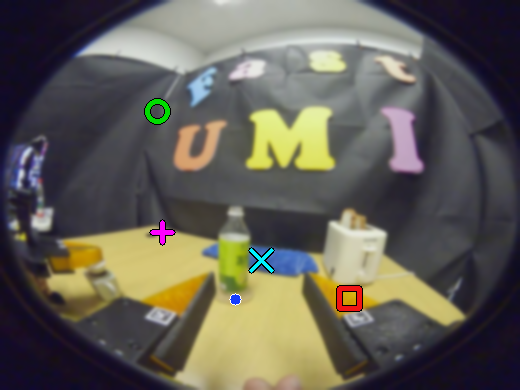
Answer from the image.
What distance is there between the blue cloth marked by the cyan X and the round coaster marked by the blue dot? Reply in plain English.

Best guess: 215 mm.

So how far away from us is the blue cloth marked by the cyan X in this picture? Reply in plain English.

The blue cloth marked by the cyan X sits about 512 mm away.

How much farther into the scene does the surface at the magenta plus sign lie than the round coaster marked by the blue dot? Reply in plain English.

Looks like 493 mm.

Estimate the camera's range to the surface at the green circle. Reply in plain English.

I'd say 1107 mm.

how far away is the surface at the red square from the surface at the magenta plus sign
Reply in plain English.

Just about 929 mm.

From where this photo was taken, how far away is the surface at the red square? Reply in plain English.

85 mm or so.

